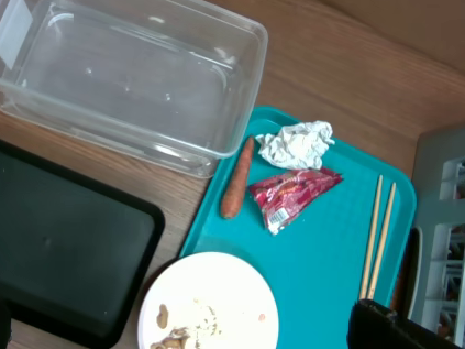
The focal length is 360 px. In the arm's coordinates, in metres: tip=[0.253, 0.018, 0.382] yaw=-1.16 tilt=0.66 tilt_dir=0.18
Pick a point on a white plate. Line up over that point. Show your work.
White plate: at (212, 279)
Going straight down, the gripper lands at: (126, 266)
Offset right in the picture ≈ 0.114 m
Offset up in the picture ≈ -0.016 m
Picture right, in the arm's axes = (cos(yaw), sin(yaw)) = (cos(-1.16), sin(-1.16)) = (0.399, -0.917)
Picture up, in the arm's axes = (-sin(yaw), cos(yaw)) = (0.917, 0.399)
Move = offset right · picture right + offset up · picture up = 0.114 · (0.399, -0.917) + (-0.016) · (0.917, 0.399) = (0.031, -0.111) m
New position = tip + move = (0.253, 0.018) + (0.031, -0.111) = (0.284, -0.093) m
Length of the move = √(0.031² + (-0.111)²) = 0.115 m
Lined up before moving (within 0.02 m)? 0.115 ≥ 0.02, so no
